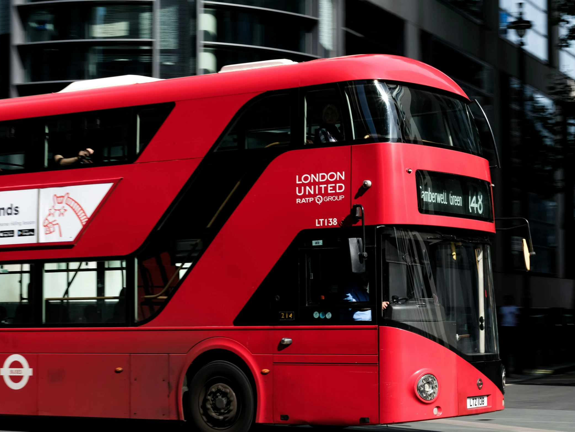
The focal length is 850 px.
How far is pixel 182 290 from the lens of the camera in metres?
9.66

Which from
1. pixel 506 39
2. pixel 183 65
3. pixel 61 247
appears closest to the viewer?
pixel 61 247

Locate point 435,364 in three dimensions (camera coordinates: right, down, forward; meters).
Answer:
(1.49, 1.50, 8.63)

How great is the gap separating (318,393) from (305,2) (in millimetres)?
10948

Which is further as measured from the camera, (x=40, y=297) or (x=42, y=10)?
(x=42, y=10)

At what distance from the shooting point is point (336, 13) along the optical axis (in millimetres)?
18098

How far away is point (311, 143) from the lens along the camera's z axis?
907 cm

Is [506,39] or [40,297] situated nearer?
[40,297]

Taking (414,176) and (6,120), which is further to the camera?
(6,120)

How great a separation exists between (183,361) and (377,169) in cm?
310

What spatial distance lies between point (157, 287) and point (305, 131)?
2.53 metres

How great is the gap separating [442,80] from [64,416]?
6.24 meters

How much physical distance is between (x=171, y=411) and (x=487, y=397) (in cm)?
348

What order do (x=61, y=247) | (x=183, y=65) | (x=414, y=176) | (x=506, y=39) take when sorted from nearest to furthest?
(x=414, y=176)
(x=61, y=247)
(x=183, y=65)
(x=506, y=39)

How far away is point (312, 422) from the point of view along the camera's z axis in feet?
28.7

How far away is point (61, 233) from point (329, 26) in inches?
368

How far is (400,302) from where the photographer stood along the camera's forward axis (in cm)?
856

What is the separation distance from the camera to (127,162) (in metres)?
10.2

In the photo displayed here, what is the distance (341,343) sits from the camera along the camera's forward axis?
867 cm

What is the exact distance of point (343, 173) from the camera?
881 cm

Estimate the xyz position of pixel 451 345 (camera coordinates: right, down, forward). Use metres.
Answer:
(1.70, 1.34, 8.82)

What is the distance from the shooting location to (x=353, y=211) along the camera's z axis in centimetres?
866

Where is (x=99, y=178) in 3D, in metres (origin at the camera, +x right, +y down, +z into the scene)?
(-2.27, -0.45, 10.34)
